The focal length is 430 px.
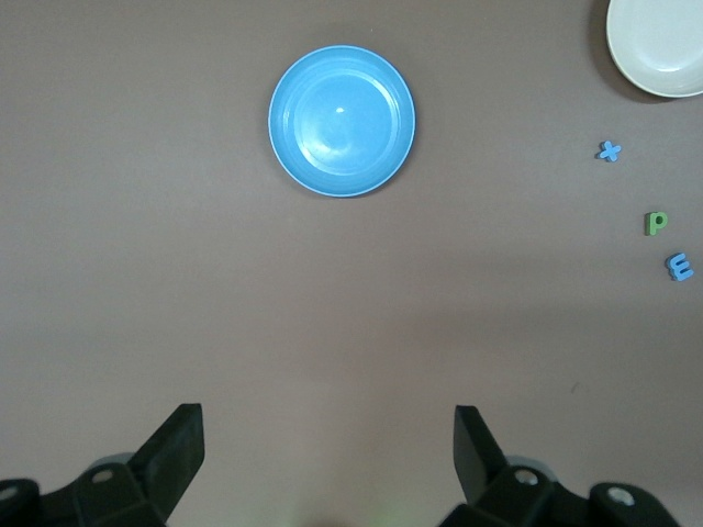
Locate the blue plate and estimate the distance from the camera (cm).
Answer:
(342,120), 59.1 cm

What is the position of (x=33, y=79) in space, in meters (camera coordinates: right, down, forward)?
(-0.455, -0.267, 0.598)

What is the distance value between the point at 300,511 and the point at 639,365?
577 millimetres

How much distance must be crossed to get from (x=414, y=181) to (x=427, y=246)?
0.095 m

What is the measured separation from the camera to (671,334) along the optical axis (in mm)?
630

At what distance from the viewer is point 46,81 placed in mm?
598

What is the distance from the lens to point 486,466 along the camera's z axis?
0.374 feet

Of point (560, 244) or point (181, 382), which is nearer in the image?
point (560, 244)

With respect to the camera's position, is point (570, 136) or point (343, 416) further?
point (343, 416)

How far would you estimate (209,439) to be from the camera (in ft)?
2.202

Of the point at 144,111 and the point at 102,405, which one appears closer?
the point at 144,111

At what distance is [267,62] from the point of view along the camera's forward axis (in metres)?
0.588

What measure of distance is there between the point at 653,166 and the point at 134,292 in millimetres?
777

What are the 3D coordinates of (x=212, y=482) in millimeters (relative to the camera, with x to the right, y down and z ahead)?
(-230, 346, 682)

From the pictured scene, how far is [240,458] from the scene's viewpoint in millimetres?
675

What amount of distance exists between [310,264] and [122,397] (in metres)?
0.368

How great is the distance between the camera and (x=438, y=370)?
646 mm

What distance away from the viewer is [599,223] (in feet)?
2.000
